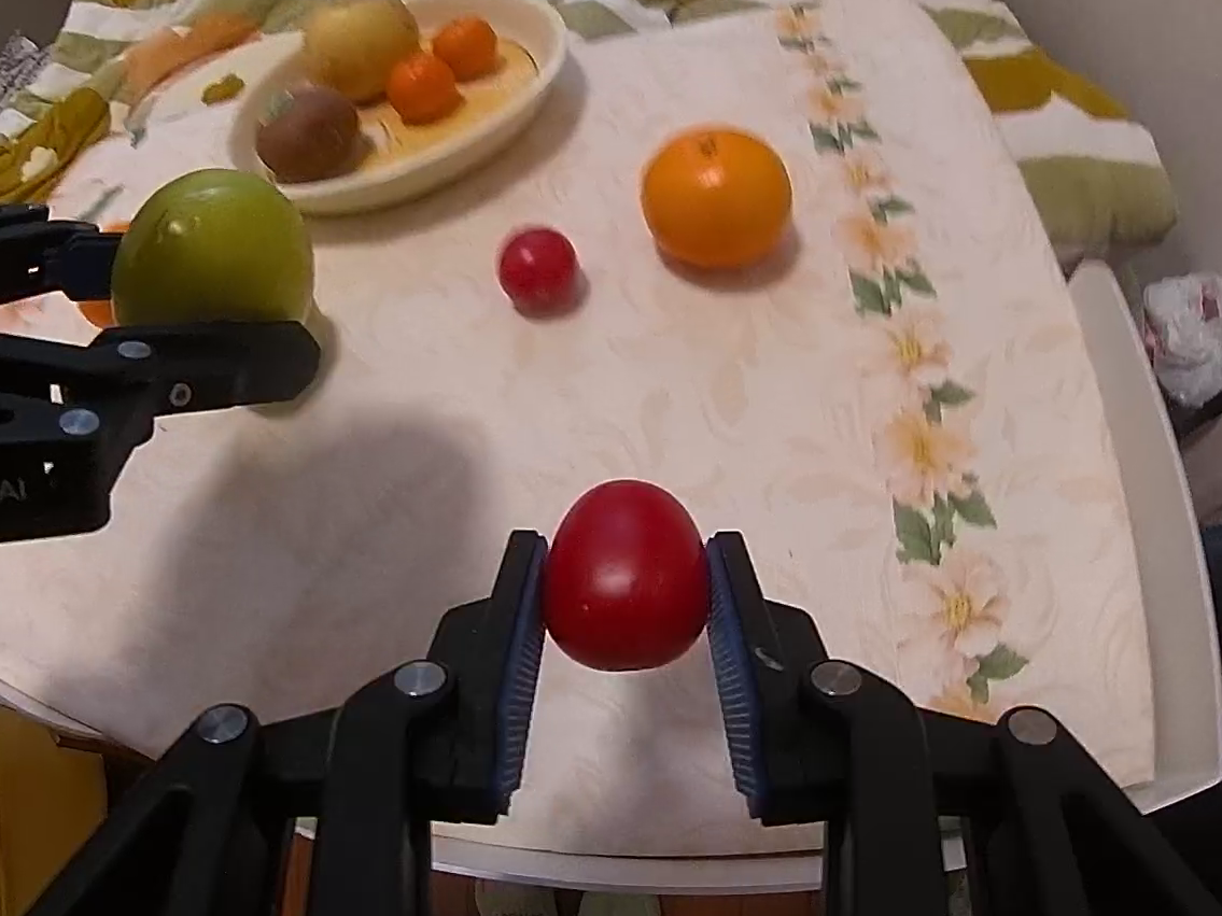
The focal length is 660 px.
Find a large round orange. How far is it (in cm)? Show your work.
Position in the image: (715, 197)
Endpoints: (640, 200), (792, 200)
Apparent span = 792 - 640 = 152 px
Real span ≈ 5.8 cm
Depth = focal length * real span / apparent span = 660 * 5.8 / 152 = 25.2 cm
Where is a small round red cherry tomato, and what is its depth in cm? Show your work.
Position in the image: (537, 265)
Endpoints: (499, 285), (579, 261)
Apparent span = sqrt((579 - 499)^2 + (285 - 261)^2) = 84 px
Real span ≈ 3.2 cm
Depth = focal length * real span / apparent span = 660 * 3.2 / 84 = 25.1 cm
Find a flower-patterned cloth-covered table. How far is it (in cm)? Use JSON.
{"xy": [729, 407], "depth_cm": 23.1}
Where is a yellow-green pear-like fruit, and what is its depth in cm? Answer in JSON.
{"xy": [360, 46], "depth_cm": 30.9}
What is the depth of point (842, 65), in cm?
33.8
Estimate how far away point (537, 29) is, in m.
0.337
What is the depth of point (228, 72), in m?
0.699
